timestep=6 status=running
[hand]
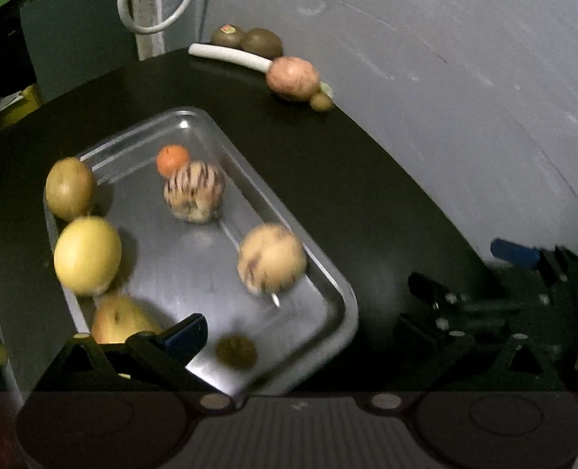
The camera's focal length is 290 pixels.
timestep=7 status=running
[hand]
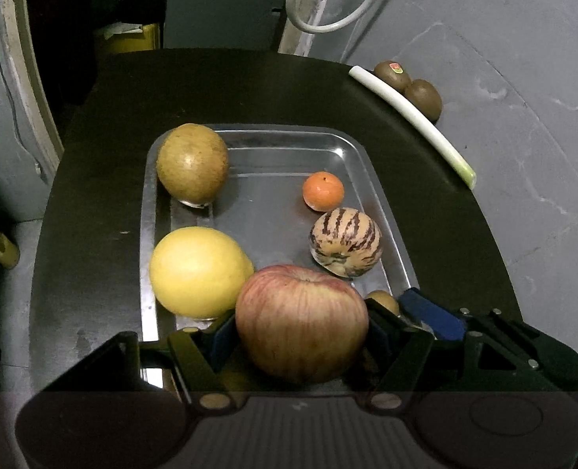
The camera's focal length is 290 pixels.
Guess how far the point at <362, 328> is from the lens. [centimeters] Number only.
12.1
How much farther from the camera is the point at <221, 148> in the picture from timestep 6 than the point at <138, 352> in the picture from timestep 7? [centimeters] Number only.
19.8
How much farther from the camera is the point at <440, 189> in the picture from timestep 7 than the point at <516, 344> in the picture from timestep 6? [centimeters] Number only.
23.9
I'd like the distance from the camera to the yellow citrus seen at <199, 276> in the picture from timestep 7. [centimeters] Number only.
14.9
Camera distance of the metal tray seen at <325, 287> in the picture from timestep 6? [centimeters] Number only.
23.4
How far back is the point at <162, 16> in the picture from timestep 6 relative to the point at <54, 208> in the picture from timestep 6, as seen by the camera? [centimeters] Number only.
30.8
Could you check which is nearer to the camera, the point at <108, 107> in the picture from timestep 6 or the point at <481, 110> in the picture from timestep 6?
point at <481, 110> in the picture from timestep 6
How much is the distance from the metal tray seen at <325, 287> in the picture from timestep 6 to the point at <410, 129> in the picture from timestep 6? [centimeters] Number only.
20.8
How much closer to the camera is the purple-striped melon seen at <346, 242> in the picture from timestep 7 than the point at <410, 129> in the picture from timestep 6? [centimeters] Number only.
11.3
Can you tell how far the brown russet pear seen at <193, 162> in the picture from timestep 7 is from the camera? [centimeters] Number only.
18.5
